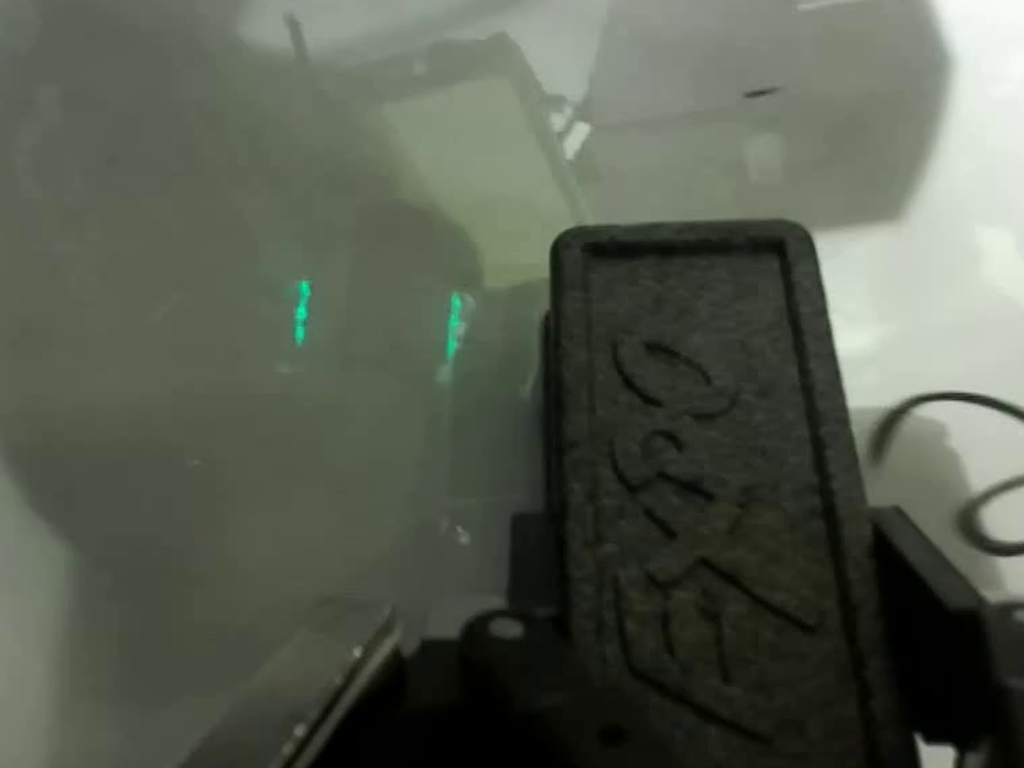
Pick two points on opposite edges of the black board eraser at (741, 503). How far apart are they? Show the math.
Real size ≈ 5.0 cm
Edge pixels: (556, 538), (861, 481)
Apparent size = √((861 - 556)² + (538 - 481)²) = 310 px
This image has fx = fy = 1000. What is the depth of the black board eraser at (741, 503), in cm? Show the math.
Distance from the camera = focal length × real size / apparent size = 1000 × 5.0 / 310 = 16.1 cm
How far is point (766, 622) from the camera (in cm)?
14.5
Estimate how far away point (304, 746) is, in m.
0.10
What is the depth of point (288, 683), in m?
0.11
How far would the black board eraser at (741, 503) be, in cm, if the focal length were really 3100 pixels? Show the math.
Distance from the camera = focal length × real size / apparent size = 3100 × 5.0 / 310 = 50.0 cm
